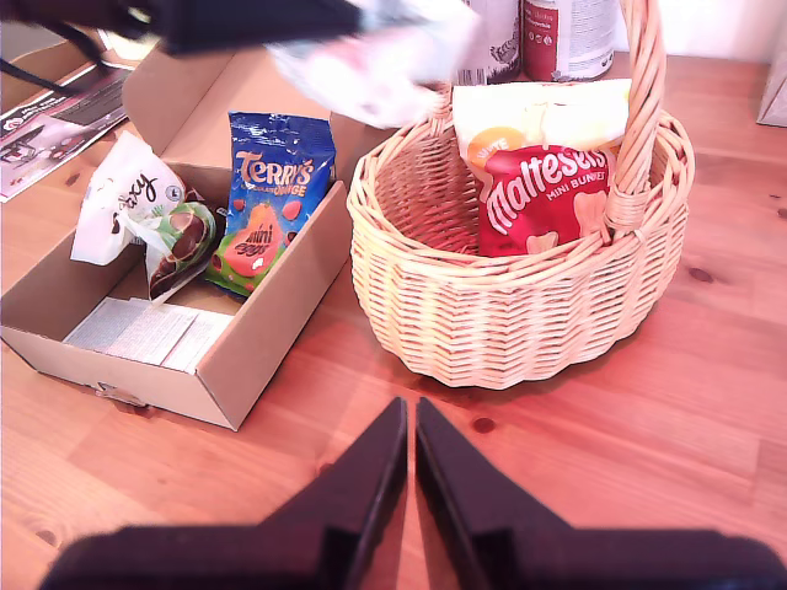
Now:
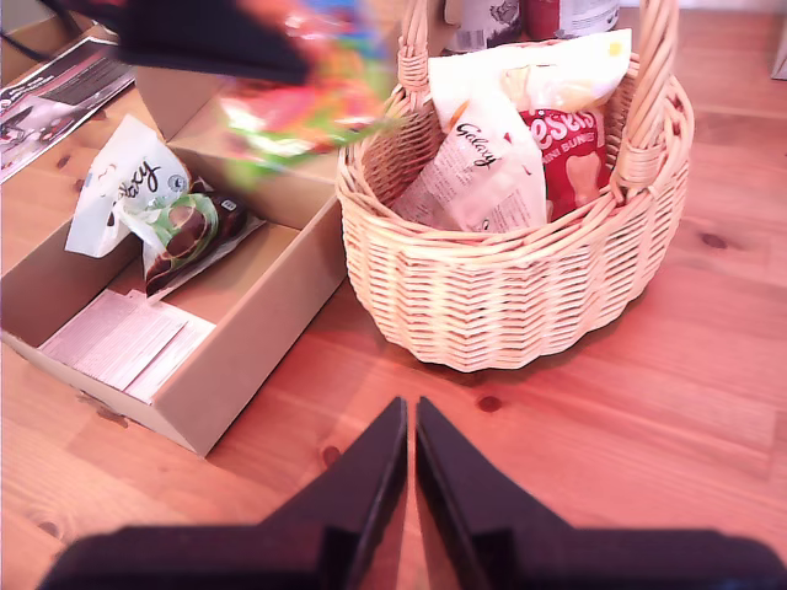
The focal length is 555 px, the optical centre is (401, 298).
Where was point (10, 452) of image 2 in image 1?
[10, 461]
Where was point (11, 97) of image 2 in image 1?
[23, 116]
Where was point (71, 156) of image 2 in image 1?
[81, 174]
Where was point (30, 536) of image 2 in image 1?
[28, 544]
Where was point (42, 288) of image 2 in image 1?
[49, 300]
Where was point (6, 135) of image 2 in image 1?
[17, 152]
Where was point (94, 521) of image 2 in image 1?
[91, 529]
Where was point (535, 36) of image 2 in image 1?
[533, 76]
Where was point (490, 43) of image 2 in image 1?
[490, 81]
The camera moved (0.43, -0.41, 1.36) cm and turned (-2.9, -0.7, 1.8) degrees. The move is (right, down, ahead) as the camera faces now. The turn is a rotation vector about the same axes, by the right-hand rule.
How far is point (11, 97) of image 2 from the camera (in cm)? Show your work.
In image 1: (23, 116)
Lens distortion: small
With the camera's turn undone = (23, 116) rotated by (2.9, 0.7, -1.8) degrees = (20, 98)
Disparity in x = 20 − 11 = 9 px, too small to triangulate
Depth ≈ 76.9 cm
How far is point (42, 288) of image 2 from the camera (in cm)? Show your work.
In image 1: (49, 300)
Lens distortion: small
With the camera's turn undone = (49, 300) rotated by (2.9, 0.7, -1.8) degrees = (58, 283)
Disparity in x = 58 − 42 = 16 px
Pixels from centre = 58 − 401 = -343 px
Depth = (focal length × move right − pixels from centre × move ahead) / disparity = (555 × 0.43 − (-343) × 1.36) / 16 = (238.65 − (-466.48)) / 16 = 705.13 / 16 = 44.1 cm
